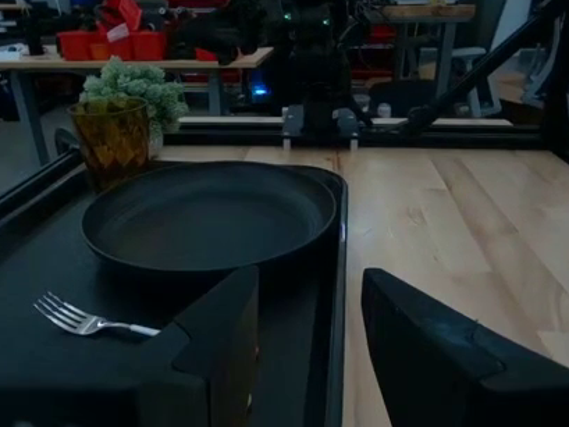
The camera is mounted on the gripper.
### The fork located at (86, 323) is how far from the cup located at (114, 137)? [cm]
27.1

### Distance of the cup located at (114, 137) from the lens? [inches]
21.3

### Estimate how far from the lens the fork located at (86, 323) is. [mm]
342

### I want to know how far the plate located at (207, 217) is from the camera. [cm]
50.1

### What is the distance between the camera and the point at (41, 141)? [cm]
281.6

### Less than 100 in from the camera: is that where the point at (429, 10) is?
Yes

